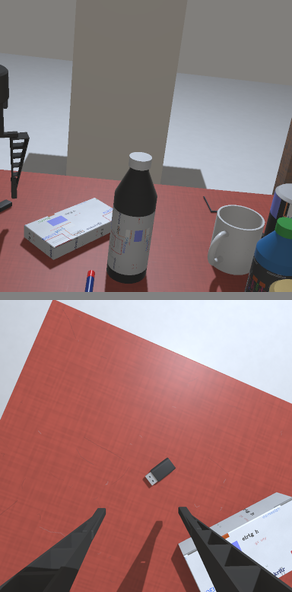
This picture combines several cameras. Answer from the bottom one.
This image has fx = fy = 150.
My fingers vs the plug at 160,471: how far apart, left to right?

Right: 0.022 m.

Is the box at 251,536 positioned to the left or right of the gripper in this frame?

Right.

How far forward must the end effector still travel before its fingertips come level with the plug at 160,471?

0.030 m.

